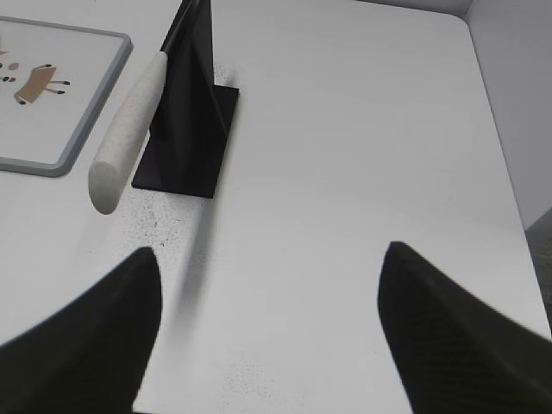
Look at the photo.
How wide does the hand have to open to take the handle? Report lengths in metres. 0.022 meters
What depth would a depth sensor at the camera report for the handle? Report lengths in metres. 0.256 meters
